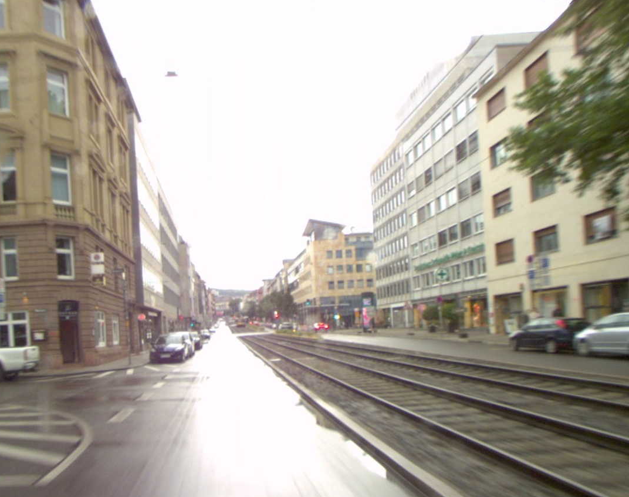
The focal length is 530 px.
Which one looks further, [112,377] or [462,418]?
[112,377]

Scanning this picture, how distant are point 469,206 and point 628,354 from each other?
28.7 metres

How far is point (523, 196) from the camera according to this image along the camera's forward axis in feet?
118

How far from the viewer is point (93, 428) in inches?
346

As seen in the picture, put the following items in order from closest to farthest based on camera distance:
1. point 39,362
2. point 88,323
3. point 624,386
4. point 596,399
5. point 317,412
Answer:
point 317,412, point 596,399, point 624,386, point 39,362, point 88,323

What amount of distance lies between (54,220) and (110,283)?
6.25 meters

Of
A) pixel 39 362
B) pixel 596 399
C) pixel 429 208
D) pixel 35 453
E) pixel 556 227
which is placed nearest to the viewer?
pixel 35 453

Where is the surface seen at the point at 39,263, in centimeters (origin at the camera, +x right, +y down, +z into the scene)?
(-1214, 55, 2175)

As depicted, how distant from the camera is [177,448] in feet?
23.8

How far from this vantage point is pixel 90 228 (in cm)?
2383

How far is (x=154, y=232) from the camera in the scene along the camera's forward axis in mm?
47021

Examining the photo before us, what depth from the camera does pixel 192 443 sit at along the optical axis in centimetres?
746

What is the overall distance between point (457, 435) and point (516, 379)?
6671 millimetres

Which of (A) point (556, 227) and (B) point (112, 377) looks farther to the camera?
(A) point (556, 227)

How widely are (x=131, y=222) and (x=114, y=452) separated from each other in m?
30.4

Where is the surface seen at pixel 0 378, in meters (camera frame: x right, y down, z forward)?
(-11.24, 4.50, 16.91)

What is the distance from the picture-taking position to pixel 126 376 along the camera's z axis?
1957 centimetres

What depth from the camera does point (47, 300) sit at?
21597 millimetres

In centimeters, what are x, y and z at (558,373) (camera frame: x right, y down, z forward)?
(694, 379, 1692)

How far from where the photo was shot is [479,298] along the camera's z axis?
44244mm

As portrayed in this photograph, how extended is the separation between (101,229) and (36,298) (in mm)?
5819

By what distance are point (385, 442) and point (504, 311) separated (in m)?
33.1
